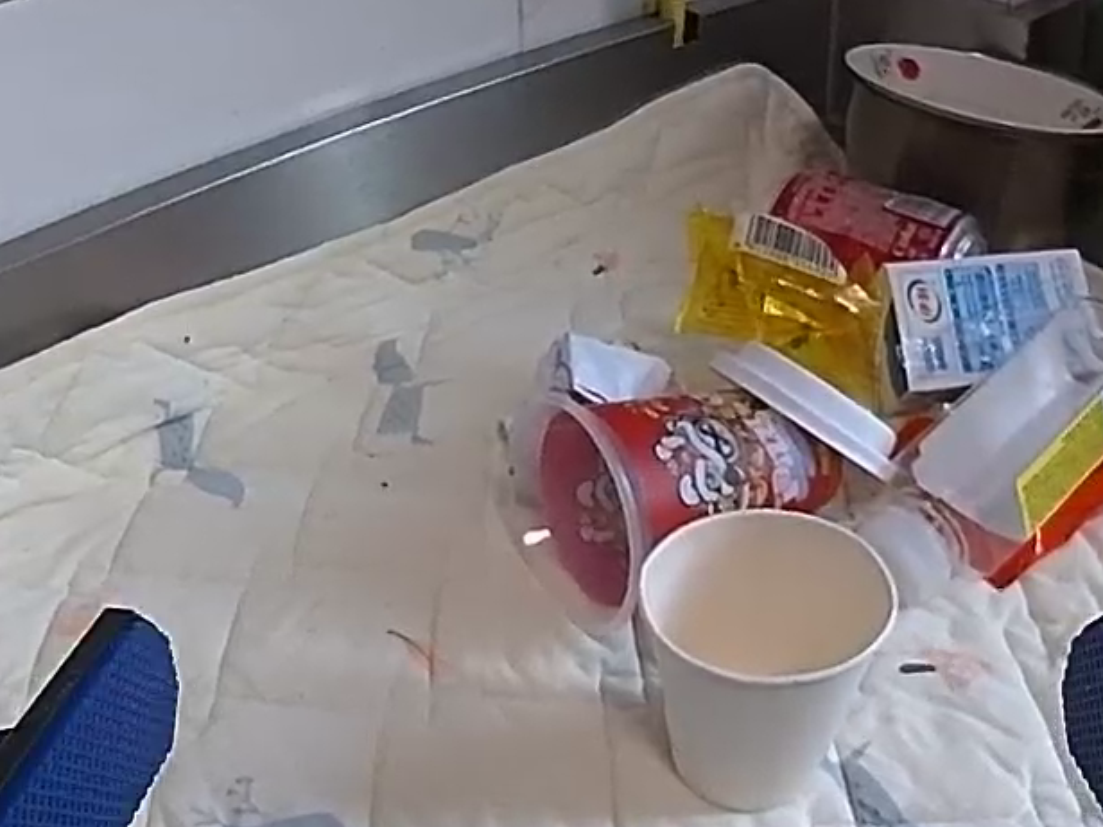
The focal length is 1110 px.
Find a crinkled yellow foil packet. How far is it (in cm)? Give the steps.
Position in the image: (773, 291)
Opposite edges: (688, 258), (884, 338)
Apparent span = √((884 - 688)² + (338 - 258)²) = 212 px
Physical span ≈ 9.6 cm
Depth = focal length × physical span / apparent span = 1110 × 9.6 / 212 = 50.3 cm
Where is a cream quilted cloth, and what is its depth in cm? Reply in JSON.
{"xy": [284, 587], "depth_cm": 42.3}
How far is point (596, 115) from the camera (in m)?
0.676
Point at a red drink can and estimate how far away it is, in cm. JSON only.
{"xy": [872, 223], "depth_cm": 56.8}
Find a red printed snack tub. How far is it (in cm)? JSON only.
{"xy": [680, 488], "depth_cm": 38.4}
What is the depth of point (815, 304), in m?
0.475
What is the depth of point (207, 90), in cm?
50.2
